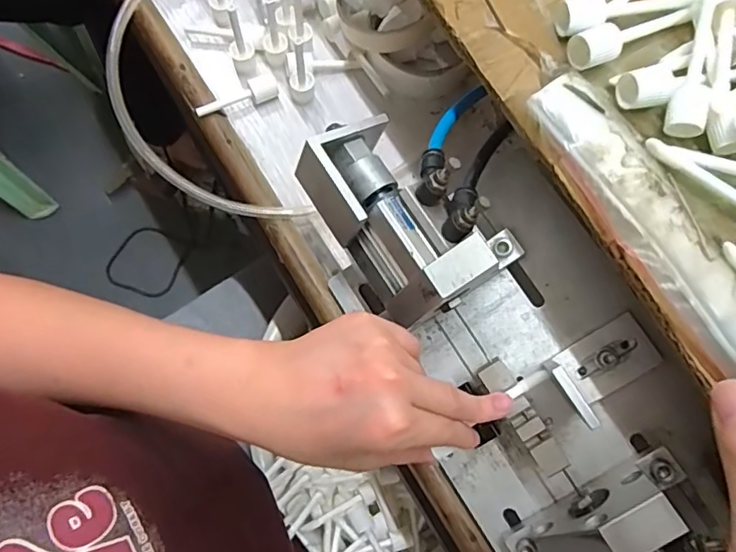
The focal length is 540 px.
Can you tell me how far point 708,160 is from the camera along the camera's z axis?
0.851 feet

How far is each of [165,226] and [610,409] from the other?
1018 mm

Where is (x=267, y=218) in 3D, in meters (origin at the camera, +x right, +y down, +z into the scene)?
(-0.074, -0.042, 0.396)

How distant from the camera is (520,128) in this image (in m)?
0.29

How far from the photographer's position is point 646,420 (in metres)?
0.33

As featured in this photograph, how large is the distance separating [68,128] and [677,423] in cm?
131.6

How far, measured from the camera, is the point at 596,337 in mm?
332

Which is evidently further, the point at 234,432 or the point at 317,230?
the point at 317,230

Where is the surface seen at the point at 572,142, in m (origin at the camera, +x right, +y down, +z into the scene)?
(0.101, -0.066, 0.268)

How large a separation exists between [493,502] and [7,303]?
0.31m

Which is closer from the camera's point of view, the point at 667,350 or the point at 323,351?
the point at 323,351

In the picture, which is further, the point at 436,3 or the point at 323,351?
the point at 436,3

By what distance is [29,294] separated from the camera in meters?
0.31

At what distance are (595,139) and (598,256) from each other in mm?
103

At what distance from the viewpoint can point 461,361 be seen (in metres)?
0.35

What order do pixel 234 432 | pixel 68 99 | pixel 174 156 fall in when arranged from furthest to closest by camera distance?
pixel 68 99
pixel 174 156
pixel 234 432

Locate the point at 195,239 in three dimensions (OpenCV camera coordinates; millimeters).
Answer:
(-369, -77, 1158)

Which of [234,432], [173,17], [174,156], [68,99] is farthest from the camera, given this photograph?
[68,99]

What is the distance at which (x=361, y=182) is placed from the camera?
33.4cm

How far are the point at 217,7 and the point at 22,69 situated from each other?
3.557 feet

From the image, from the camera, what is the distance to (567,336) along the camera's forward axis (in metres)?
0.34

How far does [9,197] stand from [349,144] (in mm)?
1021

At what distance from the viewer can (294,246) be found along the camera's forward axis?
39.5 cm
